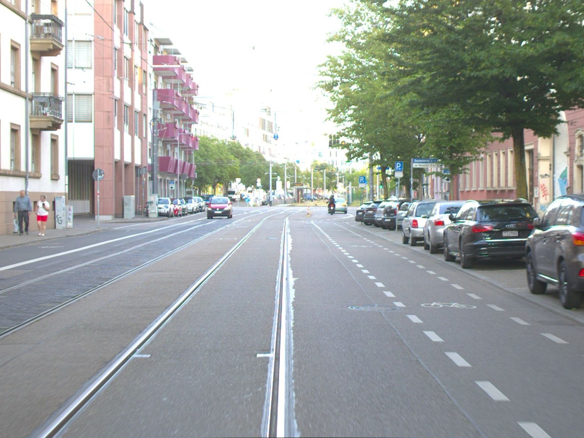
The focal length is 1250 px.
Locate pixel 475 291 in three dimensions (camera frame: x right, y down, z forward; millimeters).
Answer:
(3076, 1203, 20939)

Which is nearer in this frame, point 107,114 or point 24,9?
point 24,9

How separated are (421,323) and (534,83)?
679 inches

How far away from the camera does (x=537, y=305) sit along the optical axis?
18746mm

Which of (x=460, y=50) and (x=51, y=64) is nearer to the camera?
(x=460, y=50)

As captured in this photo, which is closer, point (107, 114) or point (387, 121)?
point (387, 121)

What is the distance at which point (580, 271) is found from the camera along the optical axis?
1691 cm

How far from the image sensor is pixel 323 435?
8010 millimetres

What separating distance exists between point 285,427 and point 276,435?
418 mm

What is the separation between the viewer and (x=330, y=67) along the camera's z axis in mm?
64716

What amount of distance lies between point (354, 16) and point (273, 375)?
5435cm

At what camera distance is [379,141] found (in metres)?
63.0

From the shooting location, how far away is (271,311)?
53.4 ft

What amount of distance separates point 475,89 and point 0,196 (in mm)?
19757

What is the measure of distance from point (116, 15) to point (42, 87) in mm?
27973

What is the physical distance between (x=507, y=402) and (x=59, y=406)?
11.1ft

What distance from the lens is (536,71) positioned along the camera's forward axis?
31.7 metres

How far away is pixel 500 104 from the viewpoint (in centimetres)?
3011

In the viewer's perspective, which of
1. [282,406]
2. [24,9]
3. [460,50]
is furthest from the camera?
[24,9]

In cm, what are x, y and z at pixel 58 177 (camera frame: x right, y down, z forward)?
(-1034, -183, 5548)

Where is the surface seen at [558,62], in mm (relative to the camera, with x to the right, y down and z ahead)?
(6415, -3735, 29992)

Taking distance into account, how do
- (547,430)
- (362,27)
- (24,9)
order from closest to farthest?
(547,430) < (24,9) < (362,27)

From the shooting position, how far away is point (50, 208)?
47889mm
